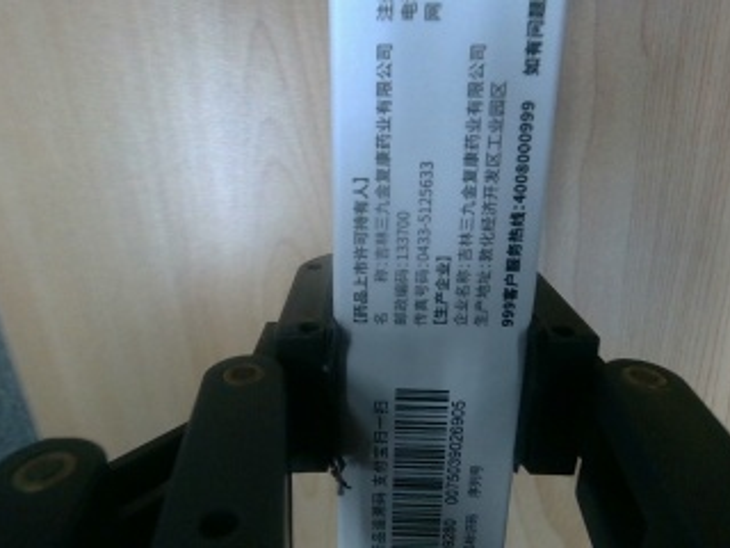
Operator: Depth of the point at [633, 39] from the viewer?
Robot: 16.4cm
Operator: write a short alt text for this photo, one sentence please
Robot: a black gripper holds a pale box printed with chinese text and a barcode above a wood-grain surface.
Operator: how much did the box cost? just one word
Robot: unknown
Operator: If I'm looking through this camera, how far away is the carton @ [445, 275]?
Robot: 7.5cm
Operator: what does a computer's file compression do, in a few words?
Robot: makes files take less space
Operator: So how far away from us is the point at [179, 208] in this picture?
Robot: 18.9cm
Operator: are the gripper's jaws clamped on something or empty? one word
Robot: clamped
